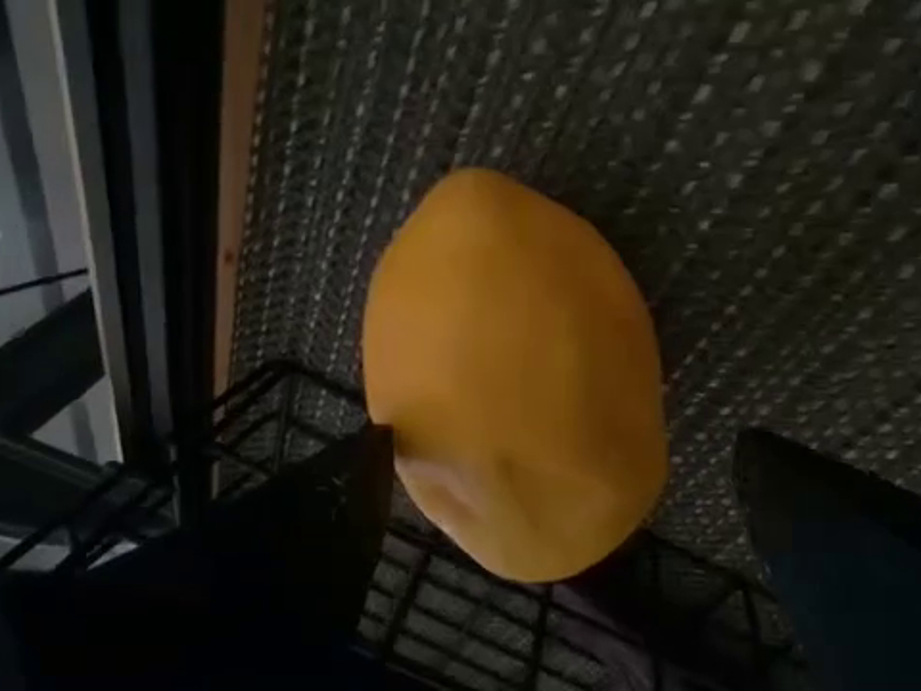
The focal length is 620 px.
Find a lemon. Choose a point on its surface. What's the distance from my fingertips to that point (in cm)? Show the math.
Where the fingertips would meet: at (577, 459), depth ≈ 11.0 cm
Lemon: at (517, 375), depth ≈ 10.5 cm
Ahead = object depth - fingertip depth = 10.5 - 11.0 = -0.5 cm
Right of the fingertips ≈ -1.1 cm
Down from the fingertips ≈ -1.5 cm
Straight-line distance = √(ahead² + right² + down²) = √((-0.5)² + (-1.1)² + (-1.5)²) = 1.9 cm
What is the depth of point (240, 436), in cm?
18.9
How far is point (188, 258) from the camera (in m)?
0.15
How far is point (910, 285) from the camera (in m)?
0.11
